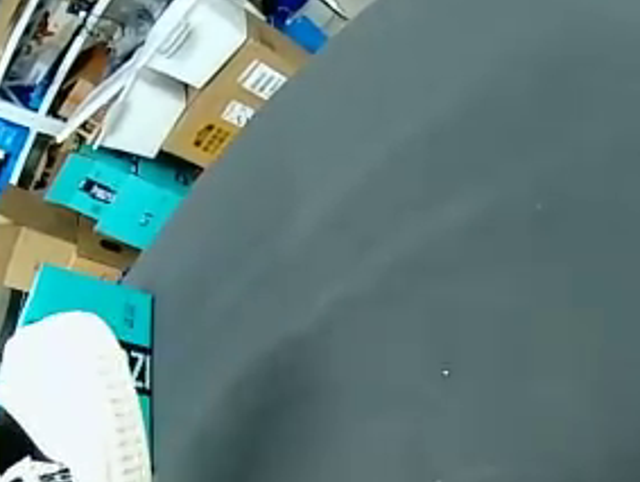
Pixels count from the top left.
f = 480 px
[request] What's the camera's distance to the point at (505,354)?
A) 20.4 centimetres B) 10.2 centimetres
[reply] A)
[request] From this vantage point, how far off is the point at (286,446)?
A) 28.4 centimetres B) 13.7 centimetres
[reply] A)
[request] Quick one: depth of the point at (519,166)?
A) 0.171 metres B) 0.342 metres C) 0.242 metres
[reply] C)
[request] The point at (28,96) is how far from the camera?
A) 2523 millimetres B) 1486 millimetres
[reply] A)
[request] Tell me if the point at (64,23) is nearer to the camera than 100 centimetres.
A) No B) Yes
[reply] A)
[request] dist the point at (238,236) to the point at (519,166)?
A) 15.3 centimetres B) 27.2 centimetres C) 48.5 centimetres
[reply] B)
